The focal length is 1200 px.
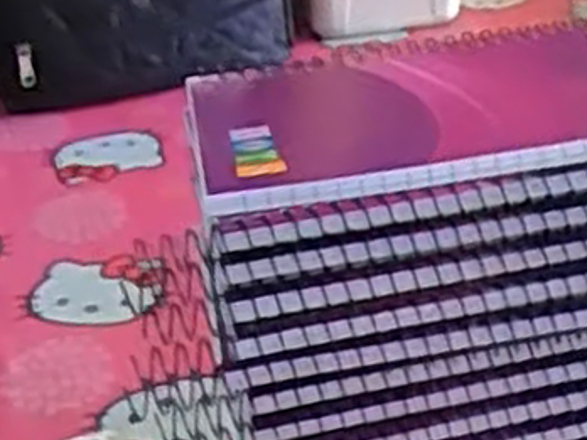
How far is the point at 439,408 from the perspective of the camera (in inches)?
14.22

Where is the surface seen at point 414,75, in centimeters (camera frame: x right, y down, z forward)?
(3.8, -4.6, 37.7)

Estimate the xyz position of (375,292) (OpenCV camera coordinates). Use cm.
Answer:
(2.3, 2.0, 33.4)

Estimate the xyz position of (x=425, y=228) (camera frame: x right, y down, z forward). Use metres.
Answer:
(0.036, 0.002, 0.328)

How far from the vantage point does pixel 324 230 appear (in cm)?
32.1

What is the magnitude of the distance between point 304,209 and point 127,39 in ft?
2.185

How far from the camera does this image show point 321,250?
32.4cm

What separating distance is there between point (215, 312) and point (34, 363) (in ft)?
1.289

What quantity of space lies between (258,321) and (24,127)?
2.187 feet

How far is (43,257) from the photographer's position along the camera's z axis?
0.800 m

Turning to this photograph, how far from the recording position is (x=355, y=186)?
32.3 centimetres

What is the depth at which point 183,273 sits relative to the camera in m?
0.319

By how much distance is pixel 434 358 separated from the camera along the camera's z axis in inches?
13.77

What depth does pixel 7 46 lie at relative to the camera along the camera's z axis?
0.969 m

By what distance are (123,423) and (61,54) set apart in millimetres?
406

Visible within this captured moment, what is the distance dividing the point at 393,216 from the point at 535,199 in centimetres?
4.0

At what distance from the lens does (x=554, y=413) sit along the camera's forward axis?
372 millimetres
